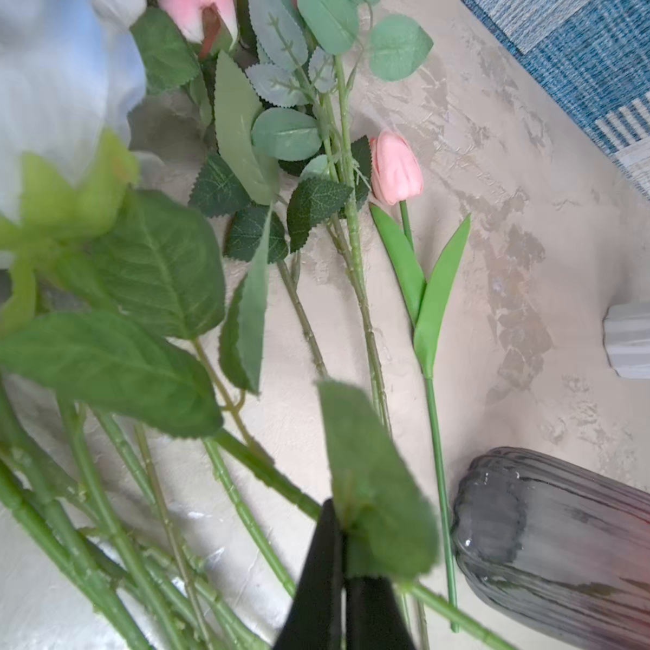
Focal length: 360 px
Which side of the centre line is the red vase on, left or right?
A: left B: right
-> B
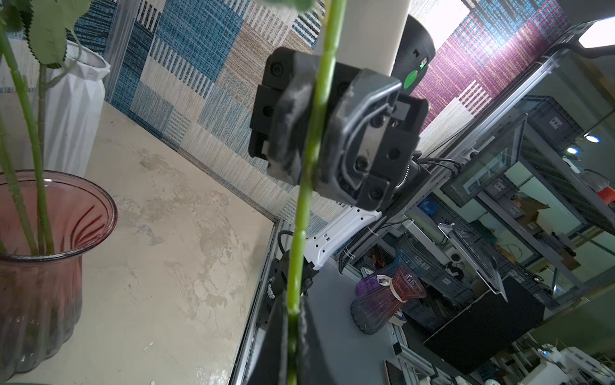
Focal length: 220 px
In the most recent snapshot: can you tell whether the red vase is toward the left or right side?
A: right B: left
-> B
